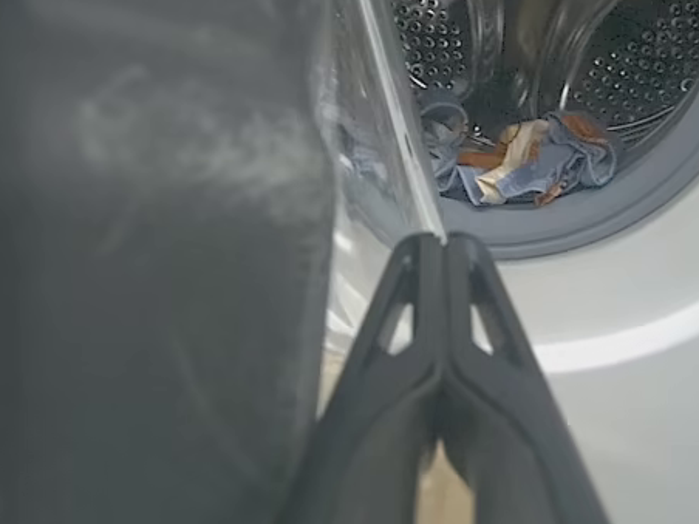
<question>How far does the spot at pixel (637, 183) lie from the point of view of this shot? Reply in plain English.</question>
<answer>43.3 cm or so.</answer>
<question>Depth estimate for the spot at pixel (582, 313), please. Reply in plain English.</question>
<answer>49.4 cm, roughly.</answer>
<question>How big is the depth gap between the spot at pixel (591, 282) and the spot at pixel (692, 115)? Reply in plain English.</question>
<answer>by 8.3 cm</answer>
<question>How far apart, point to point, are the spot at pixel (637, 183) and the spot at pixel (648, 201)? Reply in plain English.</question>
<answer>Straight line: 1.4 cm.</answer>
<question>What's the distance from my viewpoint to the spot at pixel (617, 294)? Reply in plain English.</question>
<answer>Maybe 47.7 cm.</answer>
